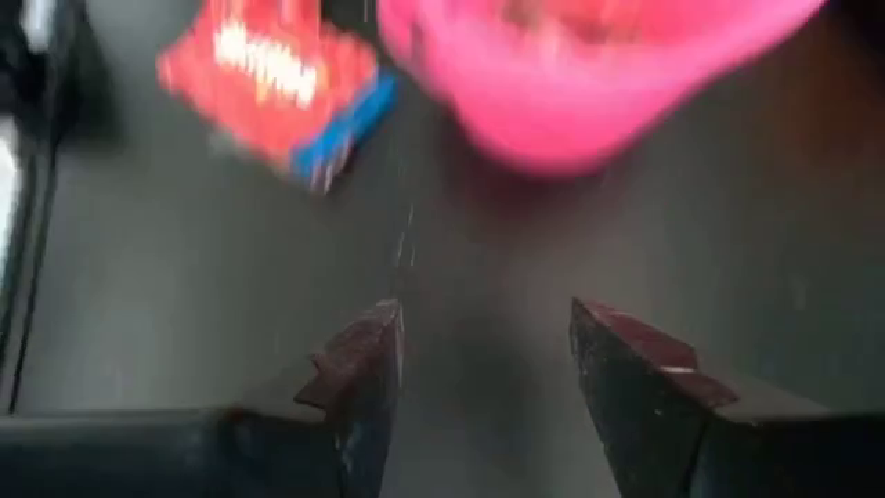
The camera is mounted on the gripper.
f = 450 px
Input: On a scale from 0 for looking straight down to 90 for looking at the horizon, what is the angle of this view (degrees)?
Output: 13°
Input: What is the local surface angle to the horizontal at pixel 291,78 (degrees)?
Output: 10°
